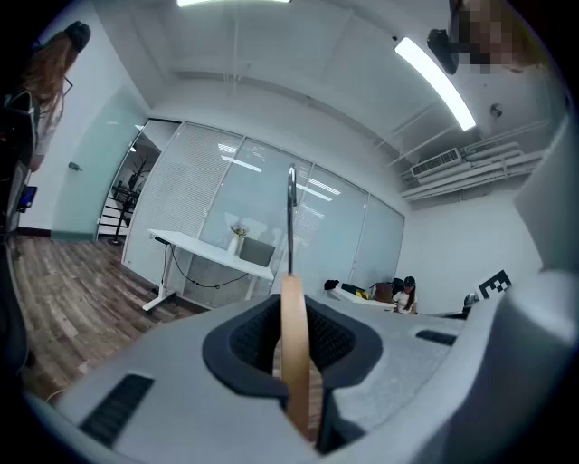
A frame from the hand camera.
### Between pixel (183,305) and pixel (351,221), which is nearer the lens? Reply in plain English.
It's pixel (183,305).

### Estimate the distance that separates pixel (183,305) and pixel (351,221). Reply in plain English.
It comes to 2.61 m.

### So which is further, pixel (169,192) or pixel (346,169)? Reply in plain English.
My answer is pixel (346,169).

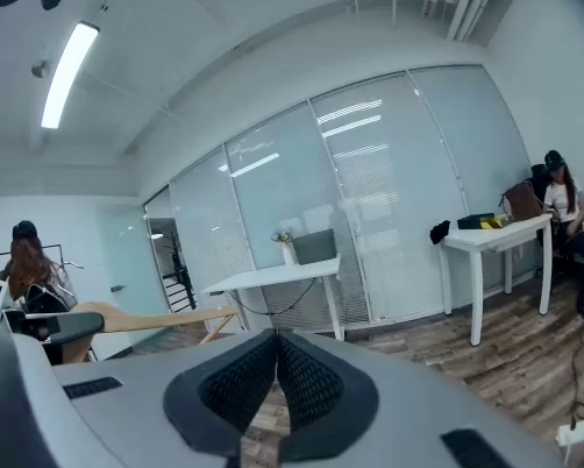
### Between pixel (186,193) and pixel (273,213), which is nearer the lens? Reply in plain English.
It's pixel (273,213).

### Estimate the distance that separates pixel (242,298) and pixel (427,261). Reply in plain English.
It comes to 2.00 m.

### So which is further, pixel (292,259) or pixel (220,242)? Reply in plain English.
My answer is pixel (220,242).

